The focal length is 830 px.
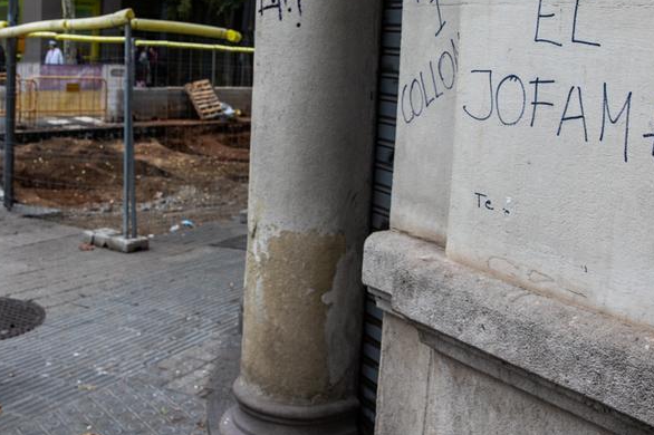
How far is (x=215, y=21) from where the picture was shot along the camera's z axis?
34.1 m

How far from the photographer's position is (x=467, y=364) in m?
2.34

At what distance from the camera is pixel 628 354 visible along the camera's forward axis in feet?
6.20

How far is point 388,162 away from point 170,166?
10.0 metres

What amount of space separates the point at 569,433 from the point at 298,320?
136cm

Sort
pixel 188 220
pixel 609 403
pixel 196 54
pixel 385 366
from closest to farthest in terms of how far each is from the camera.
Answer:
pixel 609 403 → pixel 385 366 → pixel 188 220 → pixel 196 54

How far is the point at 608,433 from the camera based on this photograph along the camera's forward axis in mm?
2014

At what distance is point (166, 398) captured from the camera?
4.34m

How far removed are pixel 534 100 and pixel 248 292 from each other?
1.62 meters

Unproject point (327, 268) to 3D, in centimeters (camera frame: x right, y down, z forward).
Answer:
(0, 19, 325)

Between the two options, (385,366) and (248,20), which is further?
(248,20)

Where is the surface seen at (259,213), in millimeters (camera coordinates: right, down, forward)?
(-268, -18, 3267)

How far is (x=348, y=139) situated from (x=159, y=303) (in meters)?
3.06

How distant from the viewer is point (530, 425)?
2.21 m

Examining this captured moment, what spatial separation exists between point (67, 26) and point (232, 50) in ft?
33.2

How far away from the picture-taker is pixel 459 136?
238 cm

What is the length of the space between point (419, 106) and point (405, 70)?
14 cm

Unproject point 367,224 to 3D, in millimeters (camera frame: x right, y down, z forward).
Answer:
(157, 25, 3339)

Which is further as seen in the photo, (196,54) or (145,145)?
(196,54)

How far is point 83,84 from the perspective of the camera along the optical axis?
1469 centimetres

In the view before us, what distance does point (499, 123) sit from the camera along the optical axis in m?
2.25

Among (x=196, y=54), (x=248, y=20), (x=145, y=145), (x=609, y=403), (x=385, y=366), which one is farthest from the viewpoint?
(x=248, y=20)

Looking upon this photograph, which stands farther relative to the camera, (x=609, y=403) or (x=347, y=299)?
(x=347, y=299)
